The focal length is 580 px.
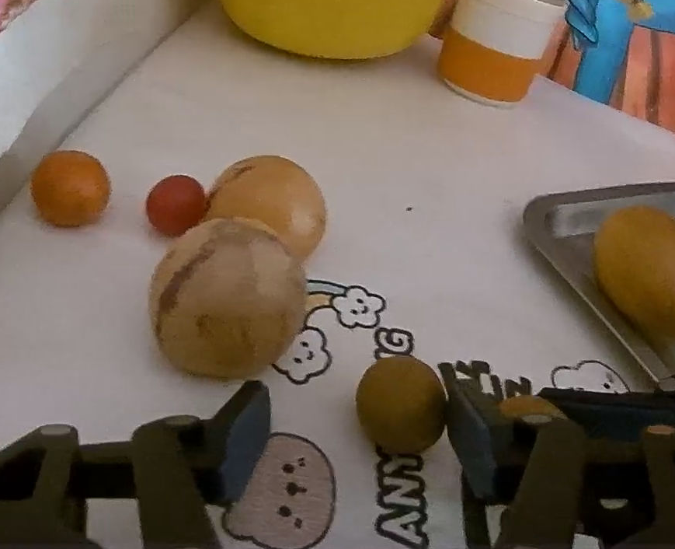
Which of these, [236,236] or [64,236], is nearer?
[236,236]

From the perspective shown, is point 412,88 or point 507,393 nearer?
point 507,393

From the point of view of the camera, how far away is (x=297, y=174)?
0.711 ft

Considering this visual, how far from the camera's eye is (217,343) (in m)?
0.16

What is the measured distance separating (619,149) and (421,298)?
30.7cm

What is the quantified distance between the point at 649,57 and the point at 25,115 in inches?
32.72

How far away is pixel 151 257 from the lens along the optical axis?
214 mm

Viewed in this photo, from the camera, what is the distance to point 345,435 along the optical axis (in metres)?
0.17

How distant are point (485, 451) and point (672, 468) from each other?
4.1 cm

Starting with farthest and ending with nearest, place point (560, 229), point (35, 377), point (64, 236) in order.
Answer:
1. point (560, 229)
2. point (64, 236)
3. point (35, 377)

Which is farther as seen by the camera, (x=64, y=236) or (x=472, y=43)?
(x=472, y=43)

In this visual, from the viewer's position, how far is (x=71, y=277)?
195 mm

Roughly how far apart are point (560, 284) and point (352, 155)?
0.13 m

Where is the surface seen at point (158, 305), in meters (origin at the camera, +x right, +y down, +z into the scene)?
(-0.053, 0.009, 0.164)

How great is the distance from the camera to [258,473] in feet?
0.52

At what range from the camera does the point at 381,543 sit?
14.9 cm

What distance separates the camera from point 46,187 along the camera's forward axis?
199 millimetres

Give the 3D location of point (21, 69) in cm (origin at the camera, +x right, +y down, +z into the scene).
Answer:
(-11.7, -7.4, 18.0)

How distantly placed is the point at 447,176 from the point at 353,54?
0.442 ft

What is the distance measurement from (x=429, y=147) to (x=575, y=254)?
0.370ft

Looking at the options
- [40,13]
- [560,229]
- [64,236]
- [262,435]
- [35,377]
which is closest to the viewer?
[262,435]

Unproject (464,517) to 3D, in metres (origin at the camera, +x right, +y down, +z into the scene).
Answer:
(0.038, 0.073, 0.160)

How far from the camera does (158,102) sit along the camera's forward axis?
31.0 cm
